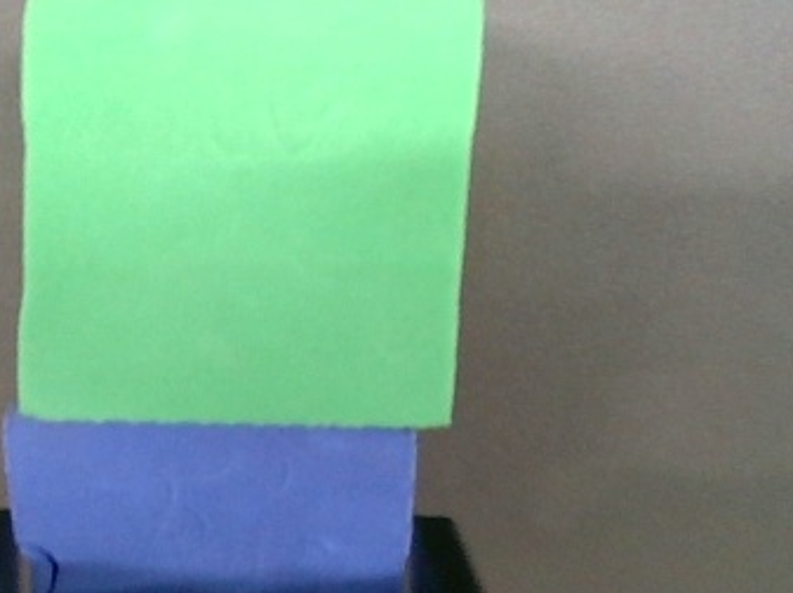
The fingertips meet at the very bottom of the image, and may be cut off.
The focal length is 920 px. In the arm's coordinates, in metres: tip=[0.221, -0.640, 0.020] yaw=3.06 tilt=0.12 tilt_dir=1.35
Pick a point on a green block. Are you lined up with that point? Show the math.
Green block: pixel (245, 177)
Where the gripper would land: (213, 580)
Gap right in the image ~ 0.009 m
Gap up in the image ~ 0.078 m
Image right, in the arm's axes = (cos(yaw), sin(yaw)) = (cos(3.06), sin(3.06)) = (-0.997, 0.082)
Image up, in the arm's axes = (-sin(yaw), cos(yaw)) = (-0.082, -0.997)
Move = gap right * image right + gap up * image up = 0.009 * (-0.997, 0.082) + 0.078 * (-0.082, -0.997) = (-0.015, -0.077) m
Goal = tip + move = (0.221, -0.640) + (-0.015, -0.077) = (0.206, -0.717) m
Length of the move = sqrt((-0.015)**2 + (-0.077)**2) = 0.078 m
Lined up (within 0.02 m)? 0.078 >= 0.02, so no
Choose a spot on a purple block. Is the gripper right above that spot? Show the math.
Purple block: pixel (220, 565)
Where the gripper would land: (213, 580)
Gap right in the image ~ 0.003 m
Gap up in the image ~ 0.019 m
Image right, in the arm's axes = (cos(yaw), sin(yaw)) = (cos(3.06), sin(3.06)) = (-0.997, 0.082)
Image up, in the arm's axes = (-sin(yaw), cos(yaw)) = (-0.082, -0.997)
Move = gap right * image right + gap up * image up = 0.003 * (-0.997, 0.082) + 0.019 * (-0.082, -0.997) = (-0.005, -0.019) m
Goal = tip + move = (0.221, -0.640) + (-0.005, -0.019) = (0.216, -0.659) m
Length of the move = sqrt((-0.005)**2 + (-0.019)**2) = 0.01965 m
Lined up (within 0.02 m)? 0.01965 < 0.02, so yes
